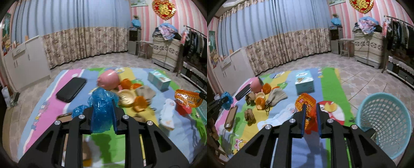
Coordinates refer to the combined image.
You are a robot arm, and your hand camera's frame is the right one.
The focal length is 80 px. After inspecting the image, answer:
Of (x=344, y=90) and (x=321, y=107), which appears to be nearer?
(x=321, y=107)

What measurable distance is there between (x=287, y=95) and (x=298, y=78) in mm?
82

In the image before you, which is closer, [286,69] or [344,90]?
[344,90]

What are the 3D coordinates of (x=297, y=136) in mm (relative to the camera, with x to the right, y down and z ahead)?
(-12, 48, 62)

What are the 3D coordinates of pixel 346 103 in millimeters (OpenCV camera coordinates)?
(119, 63, 241)

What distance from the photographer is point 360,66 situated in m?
1.570

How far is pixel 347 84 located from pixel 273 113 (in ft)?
3.577

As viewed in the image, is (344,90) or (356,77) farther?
(356,77)

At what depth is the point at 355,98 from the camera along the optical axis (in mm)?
848

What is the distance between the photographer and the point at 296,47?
2285mm

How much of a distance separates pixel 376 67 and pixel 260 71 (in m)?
3.110

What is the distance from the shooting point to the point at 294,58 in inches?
96.21

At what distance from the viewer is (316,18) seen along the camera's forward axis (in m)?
2.003

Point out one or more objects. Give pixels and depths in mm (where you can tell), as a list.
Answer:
- colourful cartoon foam play mat (328, 82): 351 mm
- turquoise plastic mesh basket (388, 122)
- orange crinkly snack wrapper (306, 102)

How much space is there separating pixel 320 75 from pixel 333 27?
103.01 inches

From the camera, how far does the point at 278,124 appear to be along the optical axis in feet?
0.670

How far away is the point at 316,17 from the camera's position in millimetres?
1991

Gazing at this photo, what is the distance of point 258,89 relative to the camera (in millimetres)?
340
